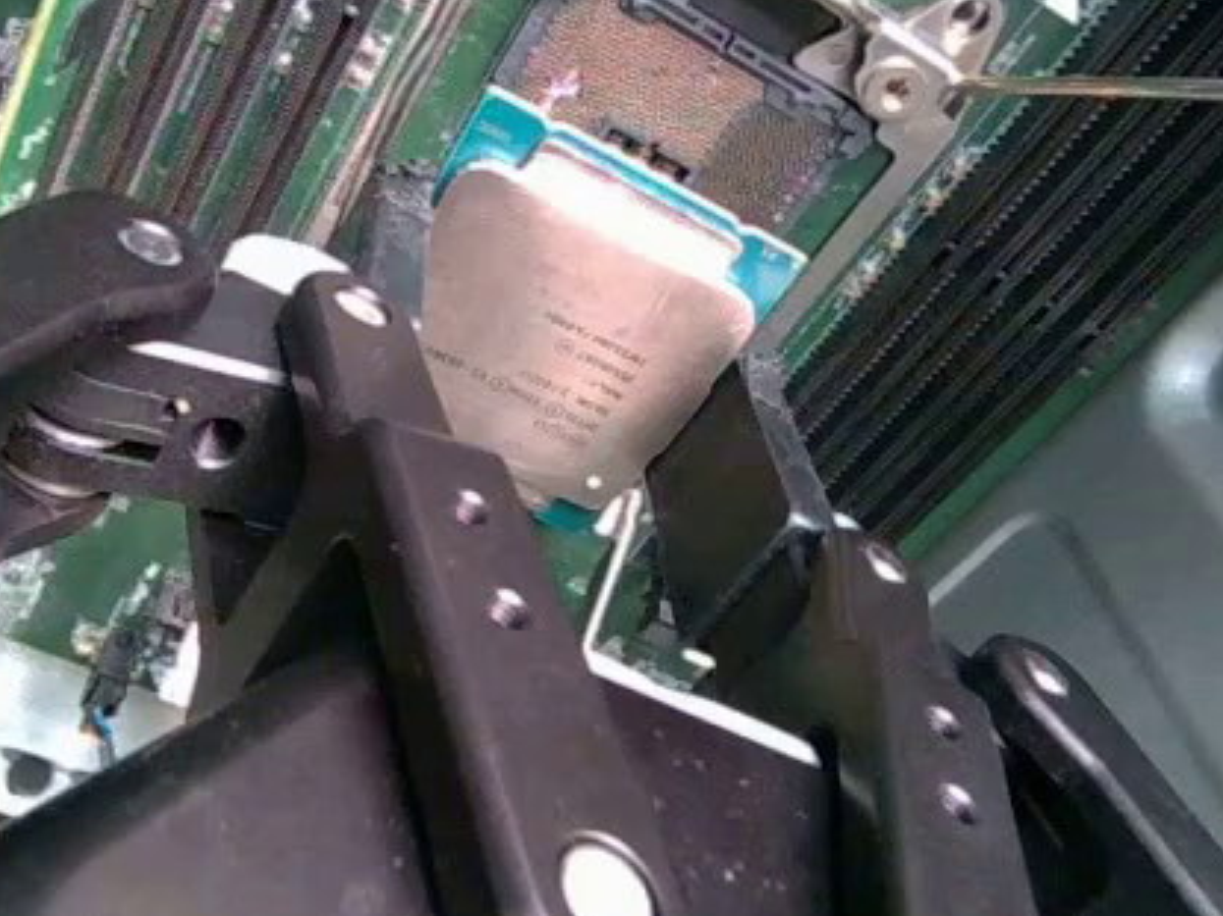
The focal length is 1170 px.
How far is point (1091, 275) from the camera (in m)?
0.182
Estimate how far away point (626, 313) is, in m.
0.139
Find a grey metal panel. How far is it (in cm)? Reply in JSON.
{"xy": [1218, 511], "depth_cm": 17.0}
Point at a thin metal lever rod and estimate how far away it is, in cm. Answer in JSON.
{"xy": [1218, 95], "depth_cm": 12.6}
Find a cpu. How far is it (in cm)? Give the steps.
Location: (587, 354)
Edges: (429, 246), (701, 400)
Size in pixels = √((701 − 429)² + (400 − 246)²) = 313 px
Actual size ≈ 3.9 cm
Distance = focal length × actual size / size in pixels = 1170 × 3.9 / 313 = 14.6 cm
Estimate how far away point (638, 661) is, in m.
0.236
